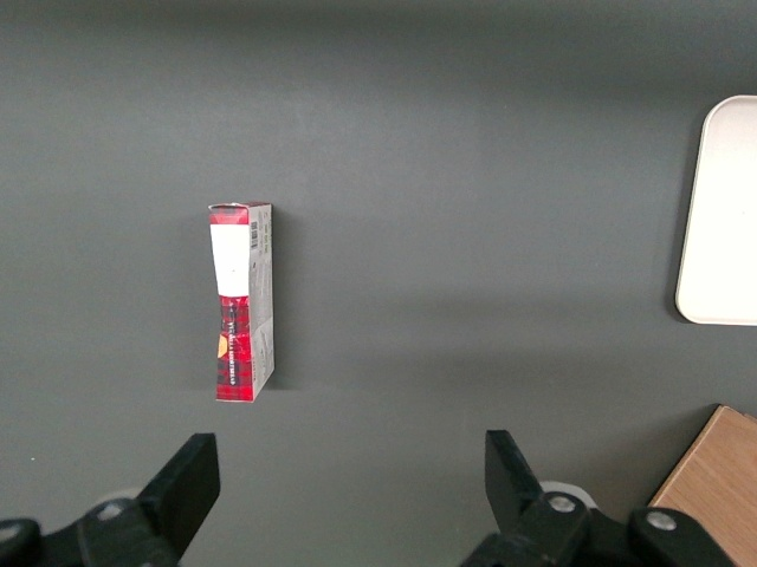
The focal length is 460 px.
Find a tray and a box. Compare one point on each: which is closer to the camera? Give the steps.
Tray: at (722, 212), depth ≈ 53.0 cm
Box: at (241, 301), depth ≈ 45.3 cm
Compare the depths: 45.3 < 53.0
Closer to the camera: box
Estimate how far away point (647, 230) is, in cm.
53.7
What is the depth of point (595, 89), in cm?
50.4
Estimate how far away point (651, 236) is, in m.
0.538
